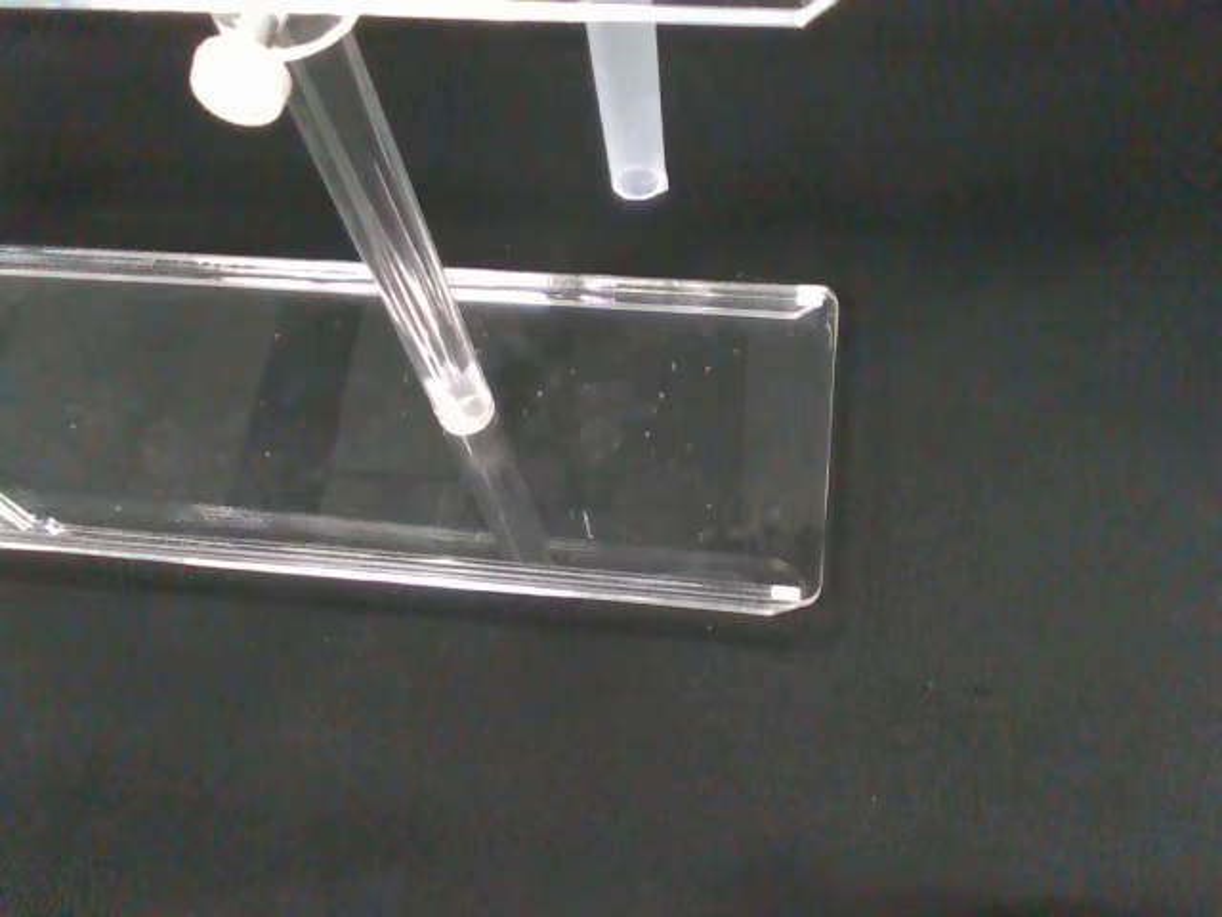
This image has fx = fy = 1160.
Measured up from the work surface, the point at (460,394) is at 2 centimetres.
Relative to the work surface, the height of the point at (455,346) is 4 centimetres.
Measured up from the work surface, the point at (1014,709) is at 0 centimetres.
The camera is 27 centimetres above the work surface.
